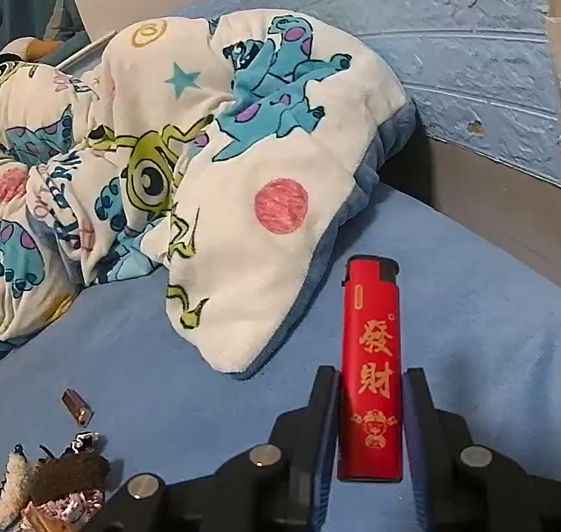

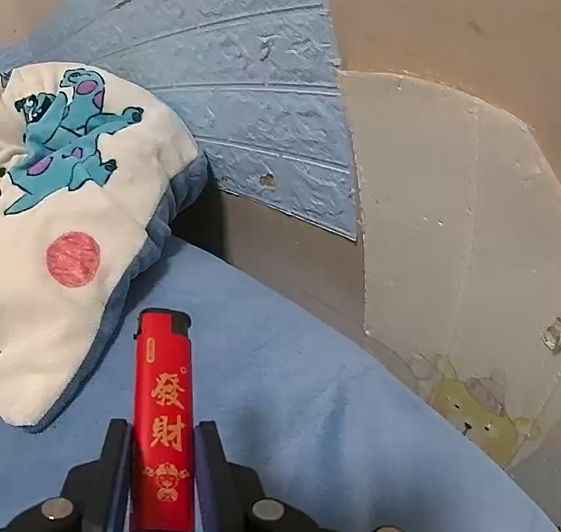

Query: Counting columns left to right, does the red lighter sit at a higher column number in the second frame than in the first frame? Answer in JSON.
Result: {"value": "no"}
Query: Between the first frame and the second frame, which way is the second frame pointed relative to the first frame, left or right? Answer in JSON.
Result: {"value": "right"}
